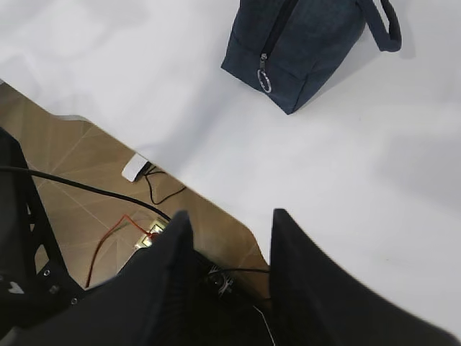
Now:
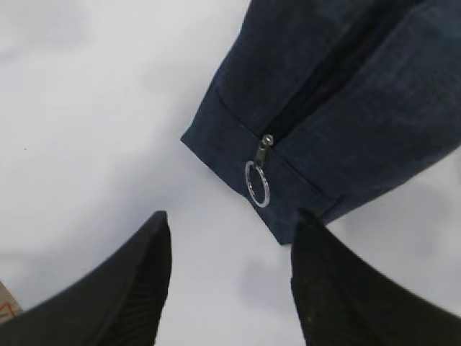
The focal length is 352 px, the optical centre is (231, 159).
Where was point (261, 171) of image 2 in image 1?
[264, 73]
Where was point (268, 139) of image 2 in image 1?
[264, 56]
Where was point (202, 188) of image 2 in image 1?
[238, 94]
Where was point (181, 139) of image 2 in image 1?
[221, 67]
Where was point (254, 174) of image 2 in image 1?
[262, 76]
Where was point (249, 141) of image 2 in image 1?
[255, 59]
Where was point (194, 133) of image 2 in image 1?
[227, 62]
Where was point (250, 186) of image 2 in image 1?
[262, 83]
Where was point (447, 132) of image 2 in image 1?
[333, 36]
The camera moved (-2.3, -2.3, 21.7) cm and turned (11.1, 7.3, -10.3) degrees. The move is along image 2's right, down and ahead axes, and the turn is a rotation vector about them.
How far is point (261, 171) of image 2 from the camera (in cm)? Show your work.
In image 1: (264, 73)
Lens distortion: small
Without the rotation = (264, 73) rotated by (-11.1, -7.3, 10.3) degrees = (227, 146)
Parallax in x = 227 - 261 = -34 px
Pixels from centre = 227 - 231 = -4 px
Depth = (focal length · move right - pixels from centre · move ahead) / parallax = (352 · (-2.3) - (-4) · 21.7) / (-34) = (-809.6 - (-86.8)) / (-34) = -722.8 / (-34) = 21.3 cm
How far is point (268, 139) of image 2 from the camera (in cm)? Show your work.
In image 1: (264, 56)
Lens distortion: small
Without the rotation = (264, 56) rotated by (-11.1, -7.3, 10.3) degrees = (230, 130)
Parallax in x = 230 - 268 = -38 px
Pixels from centre = 230 - 231 = -1 px
Depth = (focal length · move right - pixels from centre · move ahead) / parallax = (352 · (-2.3) - (-1) · 21.7) / (-38) = (-809.6 - (-21.7)) / (-38) = -787.9 / (-38) = 20.7 cm
